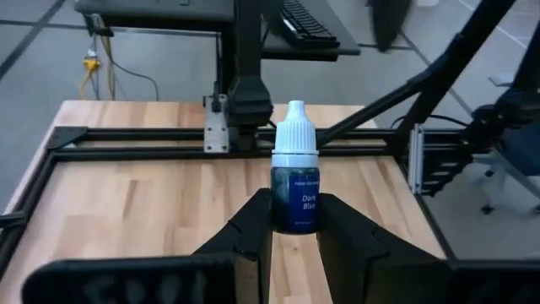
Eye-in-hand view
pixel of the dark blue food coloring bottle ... x=294, y=190
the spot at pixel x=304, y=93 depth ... 209.5 centimeters
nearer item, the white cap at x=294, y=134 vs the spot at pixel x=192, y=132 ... the white cap at x=294, y=134
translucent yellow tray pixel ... translucent yellow tray not visible
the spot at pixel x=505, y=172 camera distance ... 175.1 centimeters
